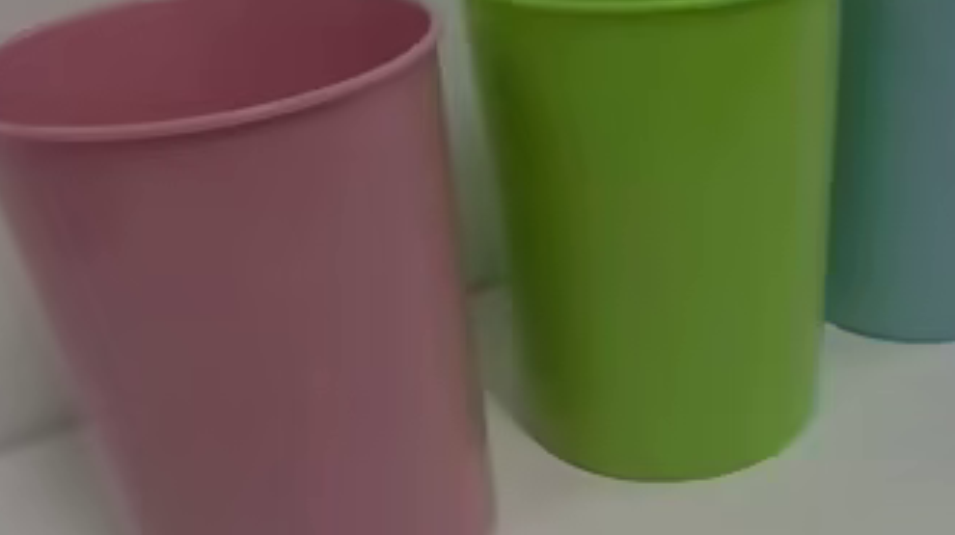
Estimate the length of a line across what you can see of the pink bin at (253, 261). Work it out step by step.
Real size ≈ 13.6 cm
Edges: (62, 346), (461, 297)
Size in the image = √((461 − 62)² + (346 − 297)²) = 402 px
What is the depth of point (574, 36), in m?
0.407
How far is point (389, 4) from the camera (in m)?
0.435
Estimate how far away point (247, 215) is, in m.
0.340
